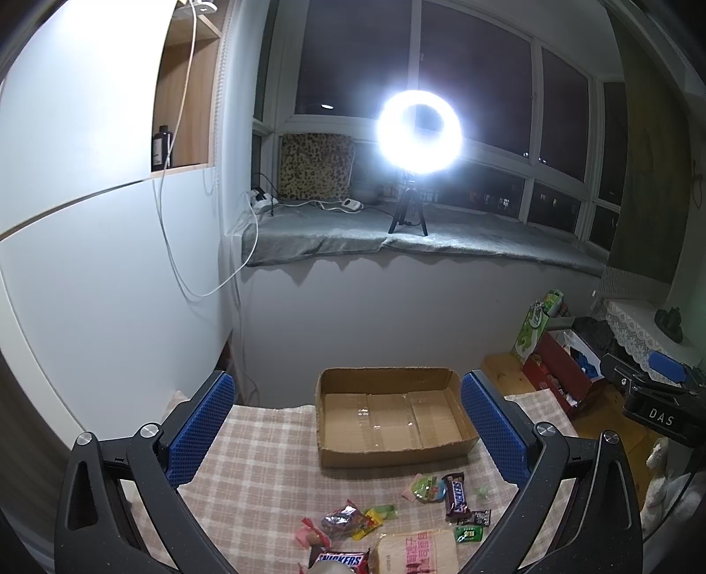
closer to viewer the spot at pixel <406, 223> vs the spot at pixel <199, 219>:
the spot at pixel <199, 219>
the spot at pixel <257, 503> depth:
11.1 inches
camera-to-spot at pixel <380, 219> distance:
38.4 inches
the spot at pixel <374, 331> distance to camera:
35.4 inches
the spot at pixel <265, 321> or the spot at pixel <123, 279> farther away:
the spot at pixel <265, 321>
